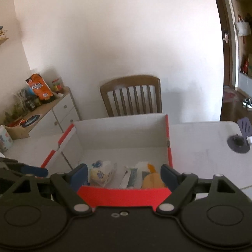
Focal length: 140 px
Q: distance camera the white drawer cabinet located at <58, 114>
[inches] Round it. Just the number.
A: 37
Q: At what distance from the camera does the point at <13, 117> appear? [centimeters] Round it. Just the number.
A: 76
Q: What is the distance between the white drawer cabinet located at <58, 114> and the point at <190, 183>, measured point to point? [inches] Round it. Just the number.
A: 40
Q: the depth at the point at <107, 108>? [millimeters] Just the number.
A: 1119
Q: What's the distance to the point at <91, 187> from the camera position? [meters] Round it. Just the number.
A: 0.21
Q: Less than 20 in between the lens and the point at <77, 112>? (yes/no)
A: no
